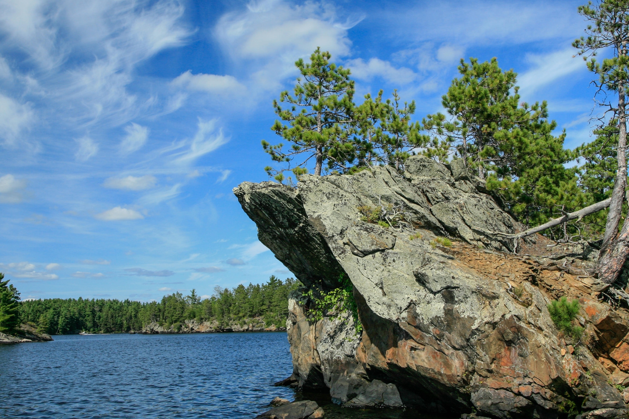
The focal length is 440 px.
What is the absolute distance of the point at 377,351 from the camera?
22.7m

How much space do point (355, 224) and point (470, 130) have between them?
1421 cm

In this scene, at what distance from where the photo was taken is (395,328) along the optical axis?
839 inches

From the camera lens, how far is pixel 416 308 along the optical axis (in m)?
20.0

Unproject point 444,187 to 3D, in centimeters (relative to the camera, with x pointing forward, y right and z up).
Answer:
(2712, 803, 142)

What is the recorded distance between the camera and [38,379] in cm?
3799

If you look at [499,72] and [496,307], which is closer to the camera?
[496,307]

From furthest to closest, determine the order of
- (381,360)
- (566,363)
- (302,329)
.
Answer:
(302,329) → (381,360) → (566,363)

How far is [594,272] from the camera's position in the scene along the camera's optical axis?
2272cm

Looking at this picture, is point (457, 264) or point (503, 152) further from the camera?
point (503, 152)

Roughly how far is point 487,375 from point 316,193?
38.5ft

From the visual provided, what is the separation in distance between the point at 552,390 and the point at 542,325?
2489 millimetres

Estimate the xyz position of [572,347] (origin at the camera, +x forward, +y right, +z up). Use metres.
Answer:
(18.89, 10.84, -5.76)

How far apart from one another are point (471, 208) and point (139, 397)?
935 inches

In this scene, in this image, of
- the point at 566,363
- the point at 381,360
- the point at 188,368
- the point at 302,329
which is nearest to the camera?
the point at 566,363

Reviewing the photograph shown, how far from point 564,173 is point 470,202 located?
780 cm

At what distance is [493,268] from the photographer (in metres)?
21.1

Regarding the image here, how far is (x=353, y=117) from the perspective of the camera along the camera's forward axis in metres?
33.1

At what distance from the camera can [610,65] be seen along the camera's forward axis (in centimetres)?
2248

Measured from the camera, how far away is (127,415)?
75.5ft

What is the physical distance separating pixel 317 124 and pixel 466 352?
786 inches

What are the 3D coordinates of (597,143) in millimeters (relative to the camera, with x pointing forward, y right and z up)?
(30335, 19518, 4570)
